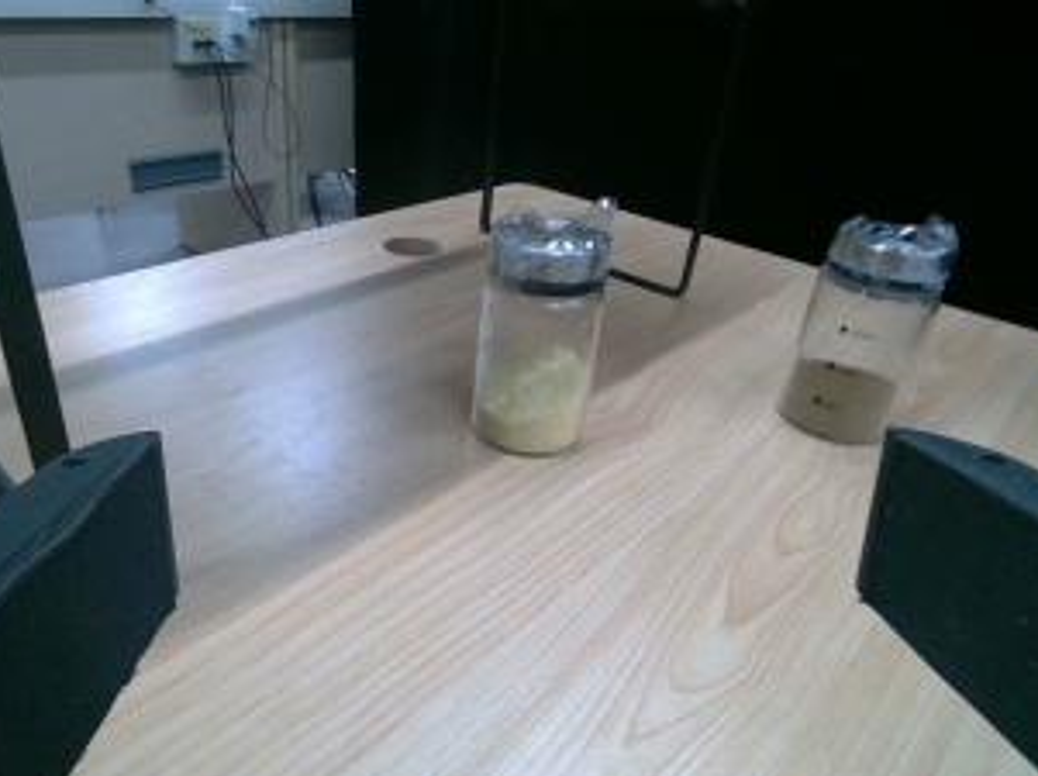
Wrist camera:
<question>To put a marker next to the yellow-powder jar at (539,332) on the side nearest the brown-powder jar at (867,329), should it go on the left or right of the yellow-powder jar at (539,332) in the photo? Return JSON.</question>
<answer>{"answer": "right"}</answer>
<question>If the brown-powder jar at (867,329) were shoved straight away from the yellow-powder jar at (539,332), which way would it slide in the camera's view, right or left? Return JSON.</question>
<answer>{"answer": "right"}</answer>
